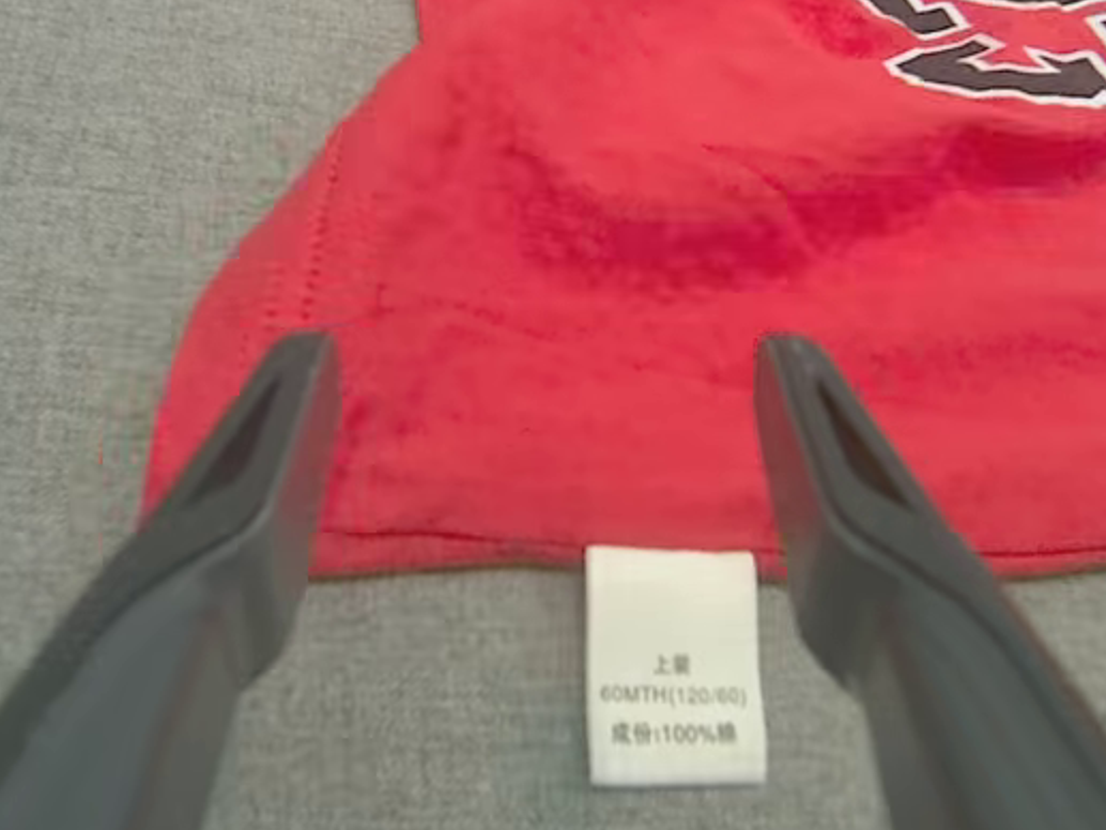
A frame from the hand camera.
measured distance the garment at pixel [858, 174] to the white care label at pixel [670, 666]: 10.6 centimetres
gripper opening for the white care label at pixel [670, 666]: 2.6 centimetres
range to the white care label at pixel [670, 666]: 14.6 centimetres
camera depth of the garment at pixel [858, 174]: 20.4 centimetres
